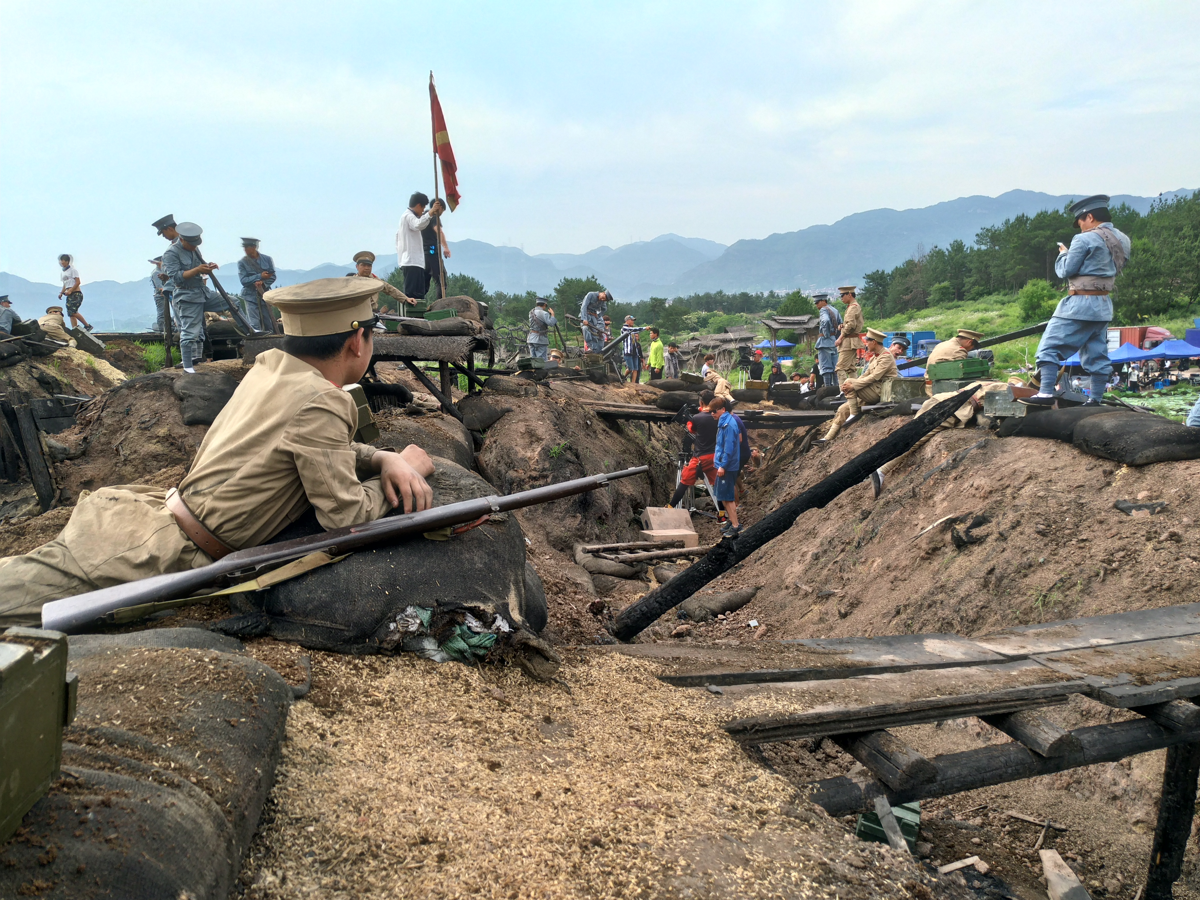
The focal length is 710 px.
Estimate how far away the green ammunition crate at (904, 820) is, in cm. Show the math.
Edge pixels: (856, 827), (919, 827)
Real span ≈ 33.4 cm
Span in the image = 919 - 856 = 63 px
Depth = focal length · real span / span in the image = 710 · 33.4 / 63 = 376.4 cm
